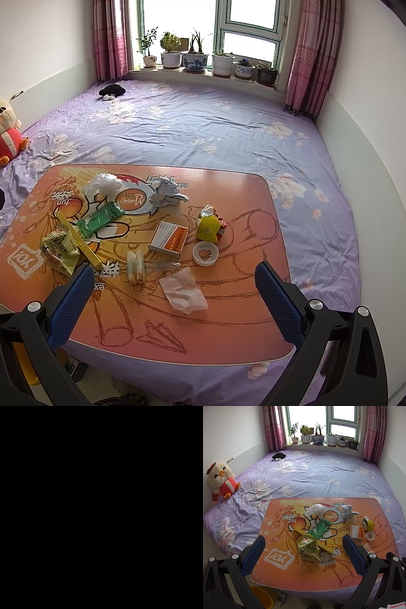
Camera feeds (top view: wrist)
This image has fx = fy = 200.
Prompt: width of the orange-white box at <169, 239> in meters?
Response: Best guess: 0.050 metres.

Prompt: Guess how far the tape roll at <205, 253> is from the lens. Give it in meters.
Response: Roughly 0.303 metres.

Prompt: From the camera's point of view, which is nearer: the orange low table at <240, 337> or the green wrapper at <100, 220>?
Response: The orange low table, I think.

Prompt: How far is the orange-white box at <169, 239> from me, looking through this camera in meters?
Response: The orange-white box at <169, 239> sits about 0.301 metres away.

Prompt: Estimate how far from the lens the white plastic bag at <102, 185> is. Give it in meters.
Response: Maybe 0.360 metres.

